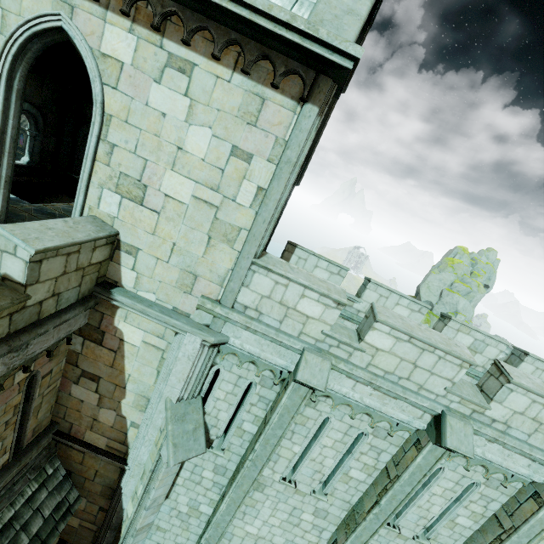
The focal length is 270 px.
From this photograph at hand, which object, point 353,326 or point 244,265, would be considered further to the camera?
point 353,326

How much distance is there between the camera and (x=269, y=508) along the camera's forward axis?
25.7 ft

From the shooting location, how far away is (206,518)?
316 inches

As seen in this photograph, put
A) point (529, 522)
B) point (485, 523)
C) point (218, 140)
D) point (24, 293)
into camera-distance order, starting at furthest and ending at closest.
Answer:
point (485, 523)
point (529, 522)
point (218, 140)
point (24, 293)

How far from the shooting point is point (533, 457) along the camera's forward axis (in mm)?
6254

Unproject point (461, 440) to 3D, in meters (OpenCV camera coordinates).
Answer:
(3.95, 3.53, 5.68)

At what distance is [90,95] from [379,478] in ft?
51.3

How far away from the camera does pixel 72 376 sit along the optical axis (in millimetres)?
6969

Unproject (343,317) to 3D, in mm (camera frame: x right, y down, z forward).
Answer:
(2486, 1574, 9414)

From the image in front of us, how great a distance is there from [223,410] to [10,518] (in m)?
5.23

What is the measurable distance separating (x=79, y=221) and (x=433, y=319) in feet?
153

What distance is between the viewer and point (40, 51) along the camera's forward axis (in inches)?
203

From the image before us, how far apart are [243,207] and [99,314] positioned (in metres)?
4.26

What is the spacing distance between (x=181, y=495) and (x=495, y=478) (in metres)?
8.44

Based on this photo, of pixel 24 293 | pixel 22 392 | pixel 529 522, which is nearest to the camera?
pixel 24 293

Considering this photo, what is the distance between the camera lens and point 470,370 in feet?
31.0

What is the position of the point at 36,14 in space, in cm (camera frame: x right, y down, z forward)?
(-409, -448, 472)

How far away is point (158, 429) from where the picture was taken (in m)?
6.76

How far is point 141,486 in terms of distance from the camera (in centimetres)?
712

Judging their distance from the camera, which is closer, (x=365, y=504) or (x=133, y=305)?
(x=133, y=305)

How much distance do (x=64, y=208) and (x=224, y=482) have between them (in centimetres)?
957

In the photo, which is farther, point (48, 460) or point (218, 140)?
point (48, 460)

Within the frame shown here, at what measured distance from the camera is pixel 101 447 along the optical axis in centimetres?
757
